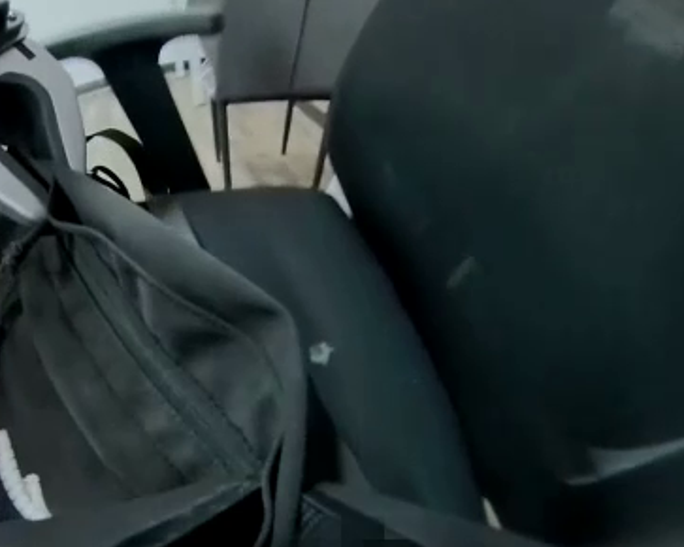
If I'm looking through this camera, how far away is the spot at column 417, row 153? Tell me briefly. About 9.6 in.
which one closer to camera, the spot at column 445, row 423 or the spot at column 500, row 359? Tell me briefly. Pretty sure it's the spot at column 500, row 359.
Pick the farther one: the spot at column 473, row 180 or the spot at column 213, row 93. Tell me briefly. The more distant is the spot at column 213, row 93.
